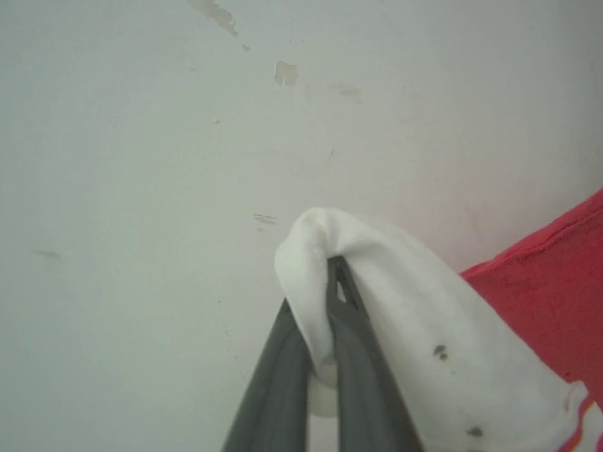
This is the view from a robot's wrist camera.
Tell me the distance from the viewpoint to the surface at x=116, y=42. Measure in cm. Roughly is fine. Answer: I'd say 20 centimeters.
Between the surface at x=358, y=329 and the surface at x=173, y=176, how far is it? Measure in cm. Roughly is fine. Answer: About 17 centimeters.
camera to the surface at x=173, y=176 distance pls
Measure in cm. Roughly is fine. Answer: Close to 20 centimeters.
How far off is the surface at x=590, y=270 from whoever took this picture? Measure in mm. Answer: It's 204 millimeters away.
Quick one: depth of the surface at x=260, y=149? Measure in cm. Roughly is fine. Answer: The depth is 20 centimeters.
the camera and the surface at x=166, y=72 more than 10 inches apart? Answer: No
